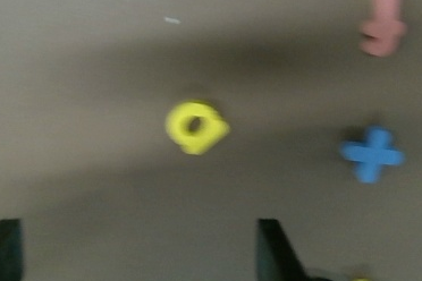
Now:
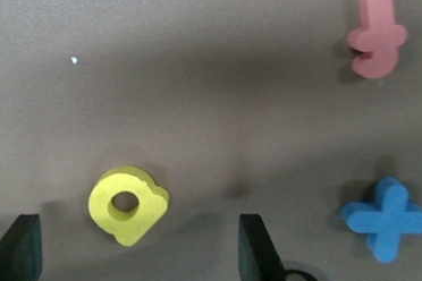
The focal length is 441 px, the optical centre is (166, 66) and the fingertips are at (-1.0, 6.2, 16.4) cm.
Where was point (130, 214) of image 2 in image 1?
[199, 133]
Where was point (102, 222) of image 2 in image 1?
[175, 136]
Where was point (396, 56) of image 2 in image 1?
[396, 42]
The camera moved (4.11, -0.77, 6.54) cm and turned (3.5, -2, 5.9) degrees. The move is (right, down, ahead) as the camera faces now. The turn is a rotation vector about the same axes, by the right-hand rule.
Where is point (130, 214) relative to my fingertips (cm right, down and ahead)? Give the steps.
Same point in image 1: (199, 133)
Lens distortion: small
With the camera's turn undone = (199, 133) rotated by (-3.5, 2, -5.9) degrees = (223, 156)
Shift in x = 223 − 130 = 93 px
Pixels from centre = 223 − 166 = 57 px
Depth = (focal length × move right − pixels from centre × move ahead) ÷ shift = (441 × 4.11 − 57 × 6.54) ÷ 93 = (1812.51 − 372.78) ÷ 93 = 1439.73 ÷ 93 = 15.5 cm
Right of the camera = (x − centre x) × depth ÷ focal length = (130 − 166) × 15.5 ÷ 441 = -1.3 cm
Down from the camera = (y − centre y) × depth ÷ focal length = (214 − 66) × 15.5 ÷ 441 = 5.2 cm
From the fingertips = (right, down, depth) − fingertips = (-1.3, 5.2, 15.5) − (-1.0, 6.2, 16.4) = (-0.3, -1.0, -0.9) cm
Between the fingers? maybe
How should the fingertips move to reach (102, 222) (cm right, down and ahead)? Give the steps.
Same point in image 1: (175, 136)
Lens distortion: small
With the camera's turn undone = (175, 136) rotated by (-3.5, 2, -5.9) degrees = (199, 162)
Shift in x = 199 − 102 = 97 px
Pixels from centre = 199 − 166 = 33 px
Depth = (focal length × move right − pixels from centre × move ahead) ÷ shift = (441 × 4.11 − 33 × 6.54) ÷ 97 = (1812.51 − 215.82) ÷ 97 = 1596.69 ÷ 97 = 16.5 cm
Right of the camera = (x − centre x) × depth ÷ focal length = (102 − 166) × 16.5 ÷ 441 = -2.4 cm
Down from the camera = (y − centre y) × depth ÷ focal length = (222 − 66) × 16.5 ÷ 441 = 5.8 cm
From the fingertips = (right, down, depth) − fingertips = (-2.4, 5.8, 16.5) − (-1.0, 6.2, 16.4) = (-1.4, -0.4, 0.1) cm
Between the fingers? yes
